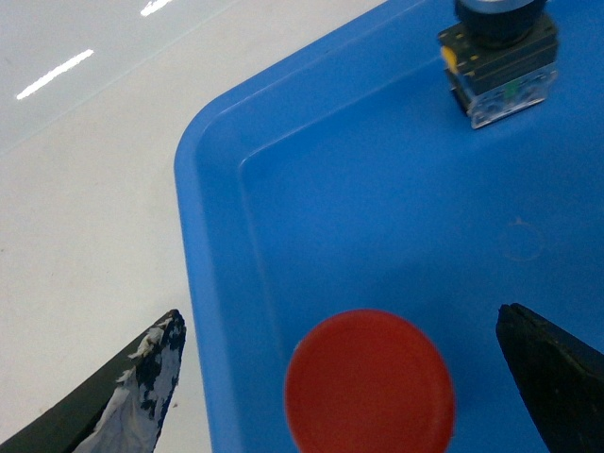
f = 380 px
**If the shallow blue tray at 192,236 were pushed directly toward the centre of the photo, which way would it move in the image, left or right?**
right

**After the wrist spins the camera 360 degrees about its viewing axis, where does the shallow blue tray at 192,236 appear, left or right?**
left

